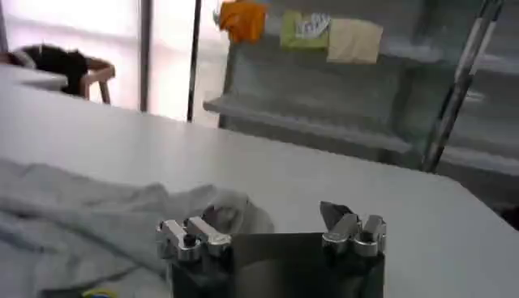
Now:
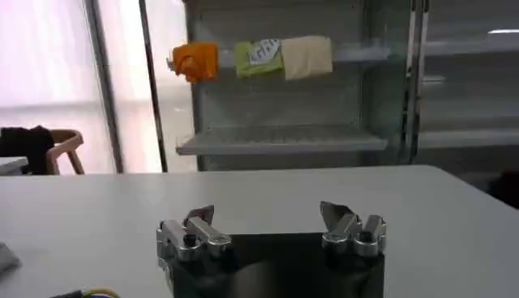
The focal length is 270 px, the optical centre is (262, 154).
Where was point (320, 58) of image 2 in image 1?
[367, 47]
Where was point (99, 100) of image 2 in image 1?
[136, 38]
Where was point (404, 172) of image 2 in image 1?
[422, 180]
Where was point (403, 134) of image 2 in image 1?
[429, 143]
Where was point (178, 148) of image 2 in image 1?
[205, 103]
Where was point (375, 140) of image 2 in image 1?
[399, 142]
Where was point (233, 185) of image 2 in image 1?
[257, 152]
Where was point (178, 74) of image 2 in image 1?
[221, 29]
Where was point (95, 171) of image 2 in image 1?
[120, 106]
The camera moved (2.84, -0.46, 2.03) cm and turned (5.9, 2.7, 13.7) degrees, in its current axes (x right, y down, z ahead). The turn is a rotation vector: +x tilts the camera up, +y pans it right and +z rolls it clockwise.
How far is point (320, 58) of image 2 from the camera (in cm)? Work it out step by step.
Match in image 1: (367, 47)
Lens distortion: small
Without the rotation = (367, 47) rotated by (-5.9, -2.7, -13.7) degrees = (326, 60)
Disparity in x = 326 - 320 = 6 px, too small to triangulate
Estimated depth ≈ 105.8 cm
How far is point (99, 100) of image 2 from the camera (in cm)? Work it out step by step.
Match in image 1: (136, 38)
Lens distortion: small
Without the rotation = (136, 38) rotated by (-5.9, -2.7, -13.7) degrees = (104, 101)
Disparity in x = 104 - 99 = 5 px, too small to triangulate
Estimated depth ≈ 184.8 cm
